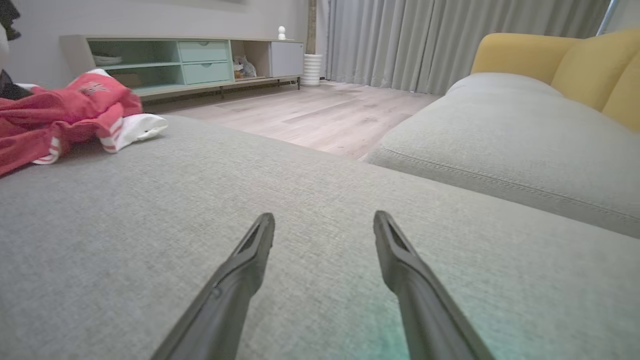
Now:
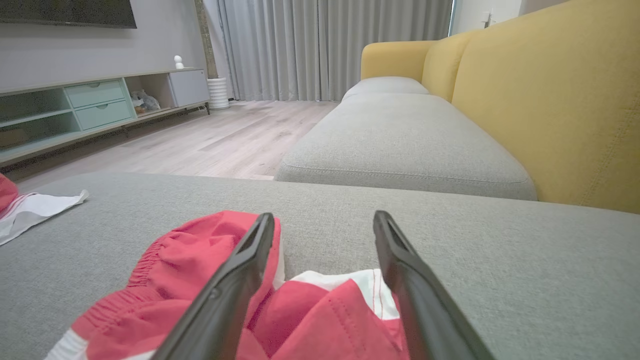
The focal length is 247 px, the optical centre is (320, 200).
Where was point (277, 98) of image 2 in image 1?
[368, 83]
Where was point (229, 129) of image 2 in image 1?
[315, 106]
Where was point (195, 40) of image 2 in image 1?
[301, 13]
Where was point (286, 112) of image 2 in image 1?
[376, 98]
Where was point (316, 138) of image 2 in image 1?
[429, 122]
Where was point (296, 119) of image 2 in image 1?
[385, 107]
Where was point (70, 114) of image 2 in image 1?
[178, 67]
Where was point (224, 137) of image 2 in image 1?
[308, 113]
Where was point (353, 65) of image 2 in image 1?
[463, 58]
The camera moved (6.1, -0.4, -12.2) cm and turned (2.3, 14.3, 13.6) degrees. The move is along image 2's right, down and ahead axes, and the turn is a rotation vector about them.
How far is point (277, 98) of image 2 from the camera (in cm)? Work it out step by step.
Match in image 1: (368, 83)
Lens distortion: small
Corrected for the turn = (368, 83) rotated by (-2.3, -14.3, -13.6) degrees = (279, 95)
Shift in y = 95 - 98 = -3 px, too small to triangulate
Depth: about 365.7 cm
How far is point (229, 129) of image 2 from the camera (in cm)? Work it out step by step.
Match in image 1: (315, 106)
Lens distortion: small
Corrected for the turn = (315, 106) rotated by (-2.3, -14.3, -13.6) degrees = (231, 124)
Shift in y = 124 - 129 = -5 px, too small to triangulate
Depth: about 223.8 cm
